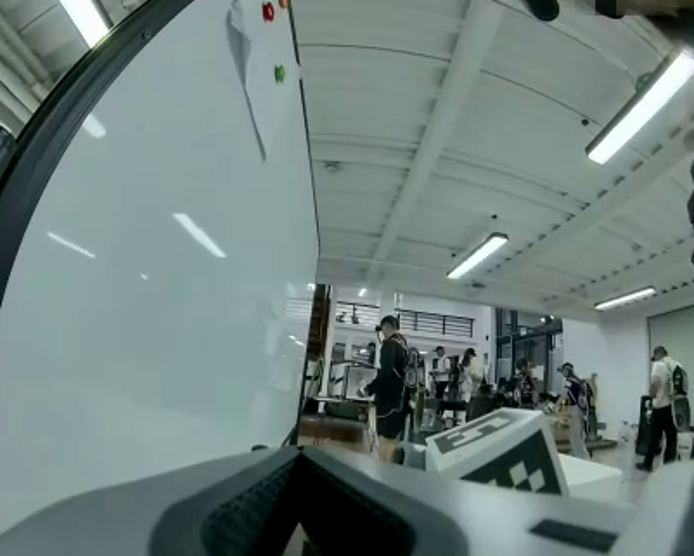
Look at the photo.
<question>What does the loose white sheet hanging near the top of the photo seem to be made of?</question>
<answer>Paper</answer>
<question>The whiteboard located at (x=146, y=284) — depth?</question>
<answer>approx. 142 mm</answer>
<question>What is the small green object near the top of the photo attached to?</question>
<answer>It is on the large whiteboard.</answer>
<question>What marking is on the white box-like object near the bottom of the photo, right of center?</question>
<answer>It has black and white square patterns like a printed visual marker.</answer>
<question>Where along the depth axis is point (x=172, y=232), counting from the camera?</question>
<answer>approx. 169 mm</answer>
